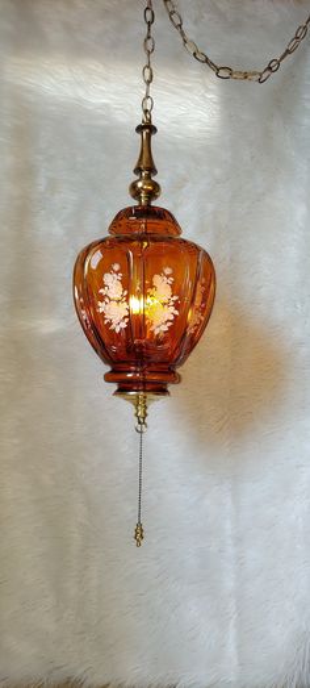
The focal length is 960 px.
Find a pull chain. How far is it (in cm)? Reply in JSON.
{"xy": [141, 430], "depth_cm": 185.2}
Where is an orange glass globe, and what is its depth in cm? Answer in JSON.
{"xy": [143, 299], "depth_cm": 167.2}
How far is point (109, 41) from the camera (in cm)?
213.6
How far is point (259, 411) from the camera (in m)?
2.066
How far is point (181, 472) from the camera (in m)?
2.040
